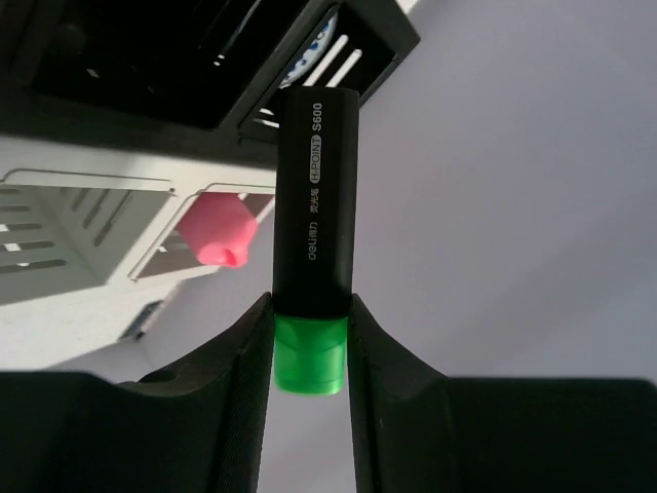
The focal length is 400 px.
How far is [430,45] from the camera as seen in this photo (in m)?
0.473

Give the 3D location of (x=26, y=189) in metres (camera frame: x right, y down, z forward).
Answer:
(-0.170, -0.036, 0.224)

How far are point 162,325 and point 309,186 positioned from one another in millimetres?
686

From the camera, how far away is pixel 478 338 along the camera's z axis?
19.01 inches

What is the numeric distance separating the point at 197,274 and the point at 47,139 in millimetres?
178

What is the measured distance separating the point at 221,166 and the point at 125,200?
53 mm

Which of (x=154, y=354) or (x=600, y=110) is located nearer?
(x=600, y=110)

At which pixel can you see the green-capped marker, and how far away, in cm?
[316, 194], 12.6 cm

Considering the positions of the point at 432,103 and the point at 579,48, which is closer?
the point at 579,48

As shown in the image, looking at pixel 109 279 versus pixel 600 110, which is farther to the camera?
pixel 600 110

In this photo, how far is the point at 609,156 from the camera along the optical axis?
40.5 centimetres

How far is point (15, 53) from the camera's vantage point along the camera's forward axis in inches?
3.88

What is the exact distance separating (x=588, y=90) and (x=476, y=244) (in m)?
0.193

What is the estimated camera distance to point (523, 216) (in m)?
0.447

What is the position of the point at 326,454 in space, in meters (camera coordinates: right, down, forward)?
(-0.003, 0.302, 0.598)

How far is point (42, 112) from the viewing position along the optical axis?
116mm

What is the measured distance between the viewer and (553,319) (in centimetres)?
44.4

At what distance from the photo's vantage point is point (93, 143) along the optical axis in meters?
0.138
